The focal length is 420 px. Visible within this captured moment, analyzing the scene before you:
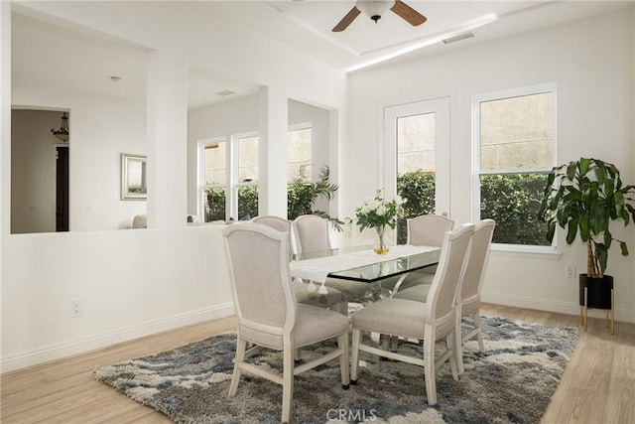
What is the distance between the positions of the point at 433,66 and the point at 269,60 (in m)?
2.08

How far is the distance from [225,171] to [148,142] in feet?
12.4

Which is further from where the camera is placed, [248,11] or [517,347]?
[248,11]

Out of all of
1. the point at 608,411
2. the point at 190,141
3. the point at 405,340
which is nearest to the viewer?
the point at 608,411

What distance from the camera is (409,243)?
4.03 metres

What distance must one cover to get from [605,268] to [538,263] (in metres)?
0.77

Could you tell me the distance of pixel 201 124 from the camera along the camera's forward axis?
7836 millimetres

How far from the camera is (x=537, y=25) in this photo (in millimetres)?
4387

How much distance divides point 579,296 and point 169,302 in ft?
12.4

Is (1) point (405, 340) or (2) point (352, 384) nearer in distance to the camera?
(2) point (352, 384)

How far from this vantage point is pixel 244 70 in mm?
4371

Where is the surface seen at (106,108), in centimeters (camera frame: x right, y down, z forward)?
(-341, -167, 675)

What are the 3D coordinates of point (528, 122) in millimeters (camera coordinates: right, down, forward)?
(2331, -987, 4613)

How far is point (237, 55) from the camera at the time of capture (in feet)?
14.1

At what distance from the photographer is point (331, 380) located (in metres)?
2.58

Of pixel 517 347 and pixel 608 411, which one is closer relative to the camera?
pixel 608 411

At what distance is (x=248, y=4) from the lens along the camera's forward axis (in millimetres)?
3918

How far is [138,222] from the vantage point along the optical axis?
649cm

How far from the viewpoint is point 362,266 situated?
8.64ft

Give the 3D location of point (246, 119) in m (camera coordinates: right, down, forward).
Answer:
(-1.21, -1.57, 7.11)

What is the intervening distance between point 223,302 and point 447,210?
9.42ft

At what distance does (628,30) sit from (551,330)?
2960 mm

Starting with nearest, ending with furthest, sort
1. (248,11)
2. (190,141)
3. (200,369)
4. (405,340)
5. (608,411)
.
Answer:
1. (608,411)
2. (200,369)
3. (405,340)
4. (248,11)
5. (190,141)
